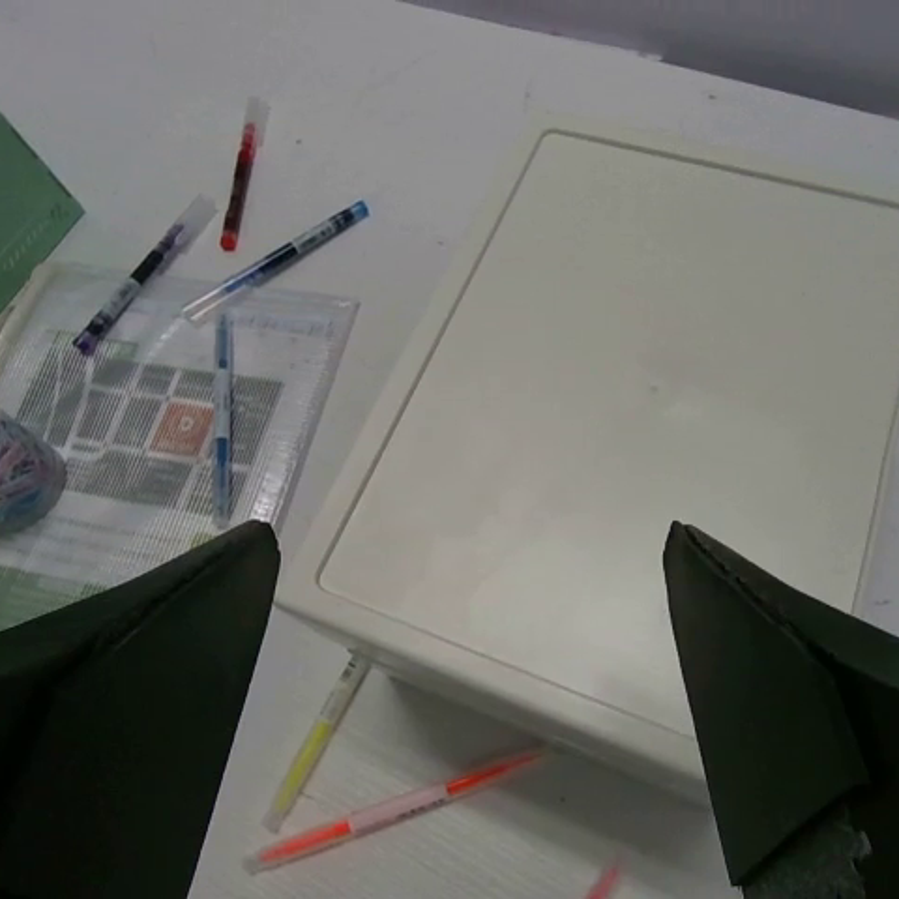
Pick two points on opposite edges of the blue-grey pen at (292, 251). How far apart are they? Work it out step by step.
Real size ≈ 14.2 cm
Opposite edges: (187, 317), (366, 205)
Size in the image = √((366 − 187)² + (317 − 205)²) = 211 px
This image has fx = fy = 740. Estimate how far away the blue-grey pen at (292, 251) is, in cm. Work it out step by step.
Depth = focal length × real size ÷ size in the image = 740 × 14.2 ÷ 211 = 49.8 cm
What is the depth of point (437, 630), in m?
0.224
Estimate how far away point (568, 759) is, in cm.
35.0
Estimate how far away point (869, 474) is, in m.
0.233
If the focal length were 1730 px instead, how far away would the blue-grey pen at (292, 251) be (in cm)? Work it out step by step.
Depth = focal length × real size ÷ size in the image = 1730 × 14.2 ÷ 211 = 116.4 cm
